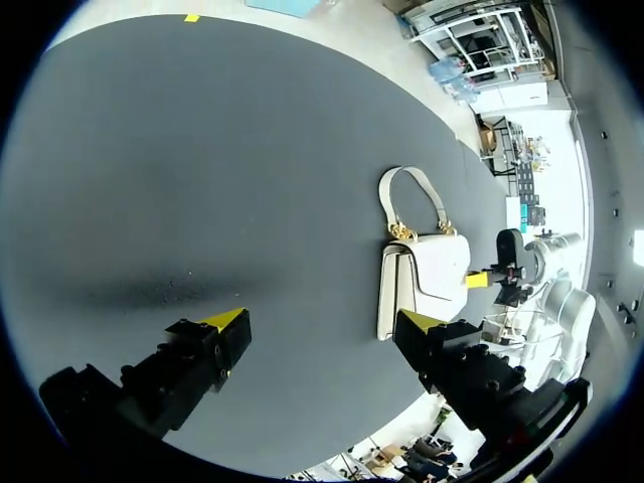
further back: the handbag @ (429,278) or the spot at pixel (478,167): the spot at pixel (478,167)
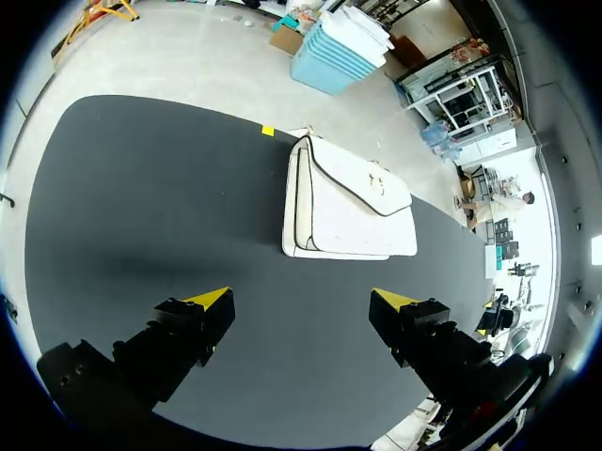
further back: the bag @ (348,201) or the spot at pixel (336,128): the spot at pixel (336,128)
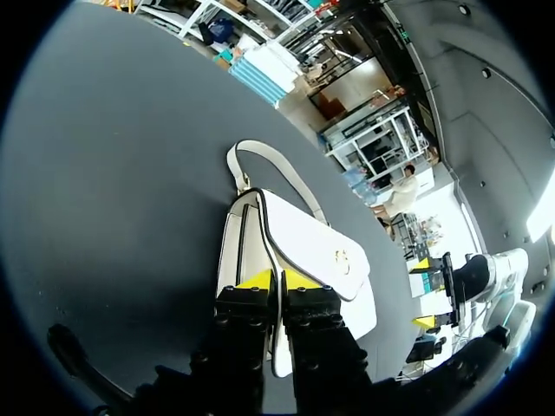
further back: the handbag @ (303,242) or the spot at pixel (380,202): the spot at pixel (380,202)
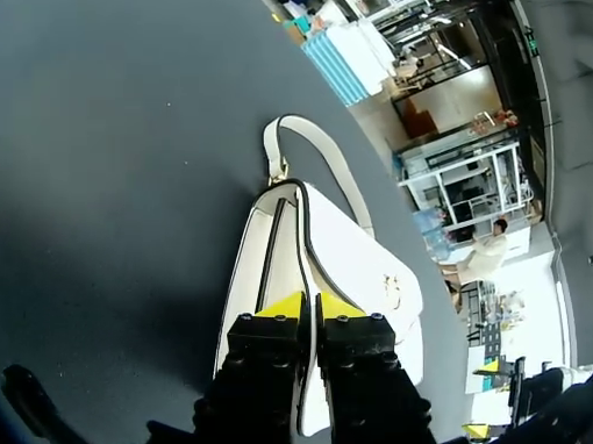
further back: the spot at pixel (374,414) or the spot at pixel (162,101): the spot at pixel (162,101)
